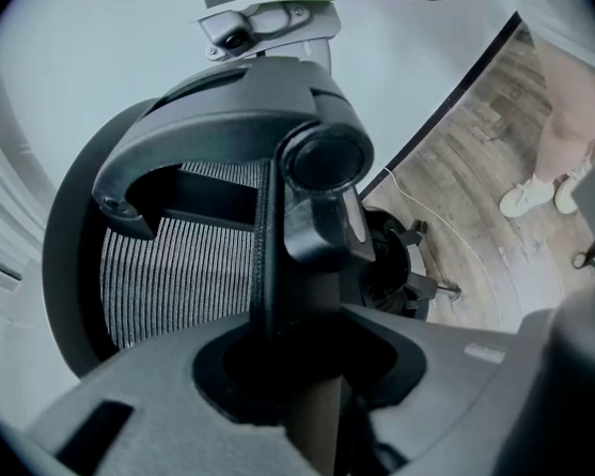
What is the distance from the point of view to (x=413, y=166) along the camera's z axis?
2.499 ft

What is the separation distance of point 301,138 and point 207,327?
93mm

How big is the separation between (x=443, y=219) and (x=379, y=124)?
0.56m

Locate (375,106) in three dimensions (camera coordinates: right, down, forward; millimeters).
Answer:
(354, -593, 556)

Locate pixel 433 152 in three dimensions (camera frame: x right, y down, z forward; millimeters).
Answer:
(726, -450, 638)

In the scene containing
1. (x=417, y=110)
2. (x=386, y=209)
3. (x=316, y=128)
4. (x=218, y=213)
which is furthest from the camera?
(x=386, y=209)

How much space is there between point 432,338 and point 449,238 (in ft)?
2.80

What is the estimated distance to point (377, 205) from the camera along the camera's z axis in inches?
40.74

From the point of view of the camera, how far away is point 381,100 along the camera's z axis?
526 mm

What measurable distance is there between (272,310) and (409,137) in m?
1.05

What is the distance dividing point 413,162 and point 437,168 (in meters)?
0.16

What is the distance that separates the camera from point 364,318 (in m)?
0.08

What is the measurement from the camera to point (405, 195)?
830mm

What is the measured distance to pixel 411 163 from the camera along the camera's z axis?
773mm

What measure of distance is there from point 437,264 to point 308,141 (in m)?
0.92

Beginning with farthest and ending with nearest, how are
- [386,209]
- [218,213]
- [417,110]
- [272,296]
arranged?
[386,209] → [417,110] → [218,213] → [272,296]

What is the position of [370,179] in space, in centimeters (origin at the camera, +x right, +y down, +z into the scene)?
(47.6, -38.2, 95.8)

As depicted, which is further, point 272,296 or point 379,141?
point 379,141

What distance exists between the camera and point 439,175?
624 mm

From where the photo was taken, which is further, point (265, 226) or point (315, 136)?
point (265, 226)

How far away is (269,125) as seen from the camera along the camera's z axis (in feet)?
0.14

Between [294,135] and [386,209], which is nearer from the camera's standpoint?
[294,135]

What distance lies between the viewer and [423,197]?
0.72m
